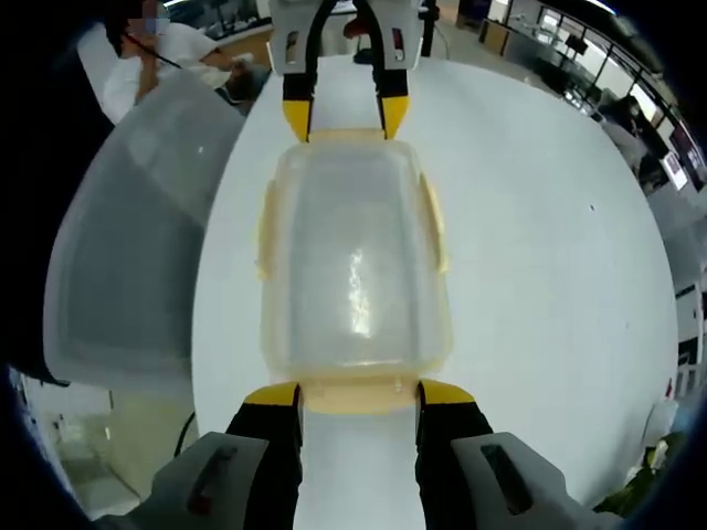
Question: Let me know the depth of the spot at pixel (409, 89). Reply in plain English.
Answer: 32.5 centimeters.

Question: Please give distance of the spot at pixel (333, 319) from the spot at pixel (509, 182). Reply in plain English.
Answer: approx 28.2 centimeters

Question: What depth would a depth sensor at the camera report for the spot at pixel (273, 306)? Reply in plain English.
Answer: Maybe 17.5 centimeters.

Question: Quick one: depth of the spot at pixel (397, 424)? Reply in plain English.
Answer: Roughly 16.9 centimeters.

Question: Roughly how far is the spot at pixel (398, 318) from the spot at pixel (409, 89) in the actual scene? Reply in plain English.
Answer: Close to 40.6 centimeters.

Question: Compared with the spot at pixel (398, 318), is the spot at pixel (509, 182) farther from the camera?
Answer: yes

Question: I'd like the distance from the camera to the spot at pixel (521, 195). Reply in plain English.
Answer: 24.2 centimeters from the camera.

